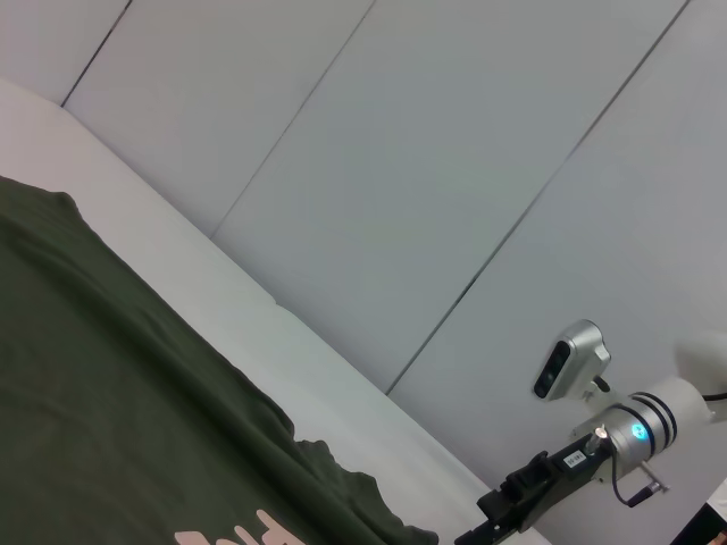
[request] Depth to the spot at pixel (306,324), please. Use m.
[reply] 1.019 meters
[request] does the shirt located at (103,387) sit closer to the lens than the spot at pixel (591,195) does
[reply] yes
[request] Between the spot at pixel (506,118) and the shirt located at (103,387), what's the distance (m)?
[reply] 0.668 meters
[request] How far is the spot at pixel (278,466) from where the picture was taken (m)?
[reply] 0.495 meters
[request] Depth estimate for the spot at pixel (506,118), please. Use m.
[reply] 0.936 meters
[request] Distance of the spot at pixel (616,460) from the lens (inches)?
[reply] 22.5 inches
